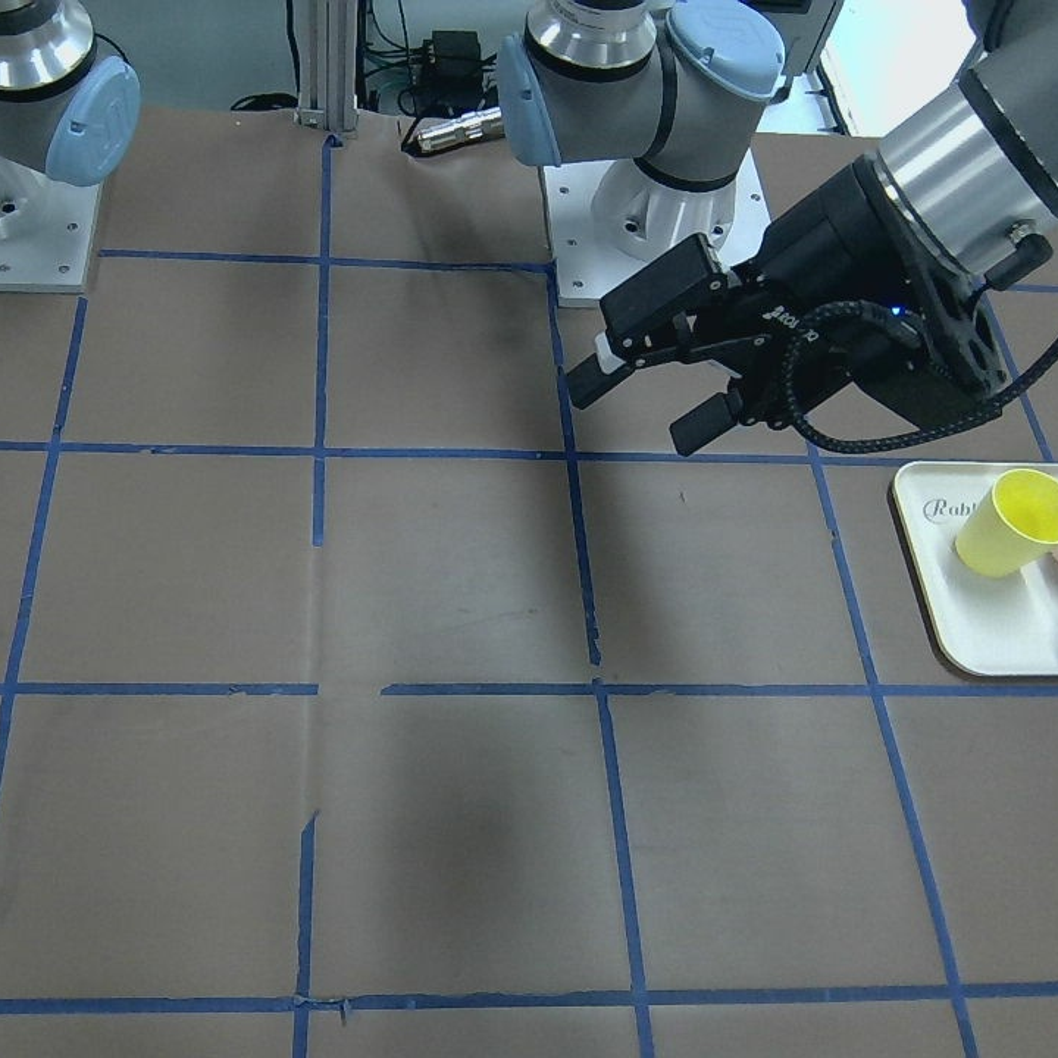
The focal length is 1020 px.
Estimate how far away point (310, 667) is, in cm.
85.9
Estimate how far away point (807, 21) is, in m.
2.080
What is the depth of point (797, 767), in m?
0.836
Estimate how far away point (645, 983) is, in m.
0.752
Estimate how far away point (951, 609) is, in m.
0.911
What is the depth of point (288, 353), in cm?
102.7
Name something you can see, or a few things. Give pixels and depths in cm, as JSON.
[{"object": "beige serving tray", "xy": [1020, 620], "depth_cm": 90.9}, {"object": "yellow plastic cup", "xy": [1017, 520], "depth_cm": 91.6}]
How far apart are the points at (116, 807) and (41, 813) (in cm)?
5.7
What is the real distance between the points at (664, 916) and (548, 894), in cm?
8.8
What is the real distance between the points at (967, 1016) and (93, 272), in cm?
101.7
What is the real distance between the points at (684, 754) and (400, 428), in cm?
39.5
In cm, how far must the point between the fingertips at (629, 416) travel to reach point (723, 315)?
9.2
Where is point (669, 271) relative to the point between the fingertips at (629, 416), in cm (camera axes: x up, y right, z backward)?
5.7, -0.2, 9.0
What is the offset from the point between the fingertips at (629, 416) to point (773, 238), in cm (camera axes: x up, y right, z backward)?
7.1, 4.5, 9.4
